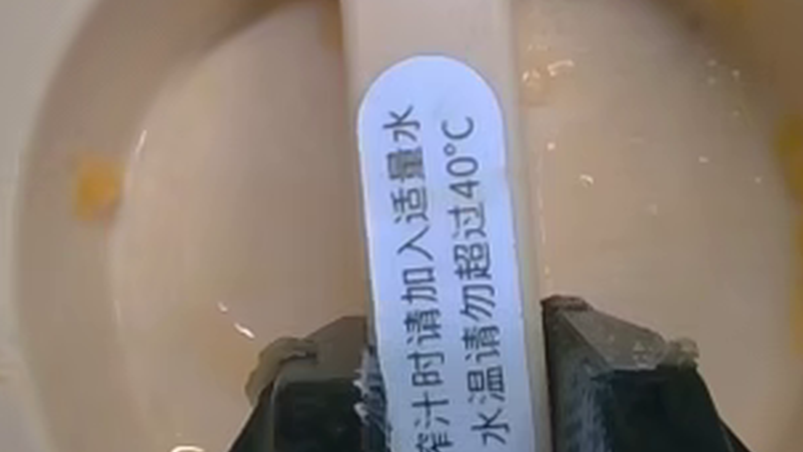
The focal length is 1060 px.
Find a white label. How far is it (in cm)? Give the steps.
Pixel: (432, 136)
Opposite edges: (372, 295), (518, 282)
Size in pixels = sqrt((518 - 372)^2 + (295 - 282)^2) = 147 px
Real size: about 1.3 cm
Depth = focal length * real size / size in pixels = 1060 * 1.3 / 147 = 9.4 cm
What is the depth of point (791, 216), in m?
0.12
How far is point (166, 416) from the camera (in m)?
0.12
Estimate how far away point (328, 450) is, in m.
0.08
